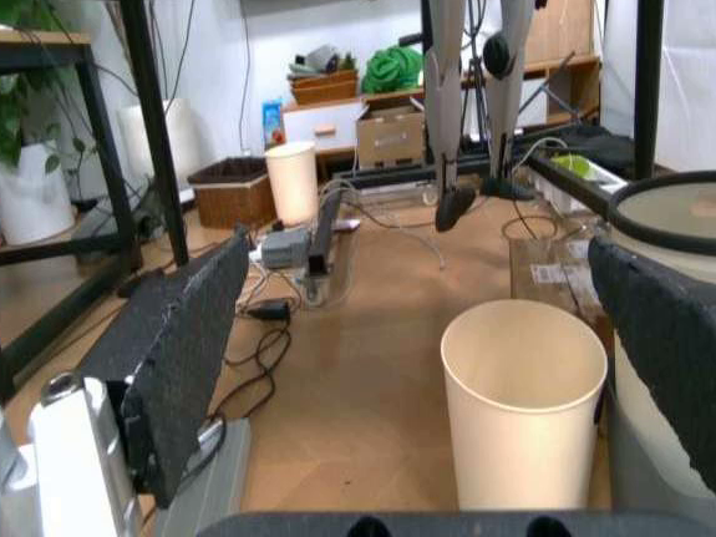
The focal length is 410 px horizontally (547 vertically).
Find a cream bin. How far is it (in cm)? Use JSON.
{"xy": [524, 418], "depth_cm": 50.2}
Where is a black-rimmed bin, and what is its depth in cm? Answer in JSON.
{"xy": [702, 221], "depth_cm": 50.5}
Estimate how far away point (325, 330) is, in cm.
123.0
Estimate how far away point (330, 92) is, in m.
2.328
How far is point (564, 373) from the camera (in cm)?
64.5
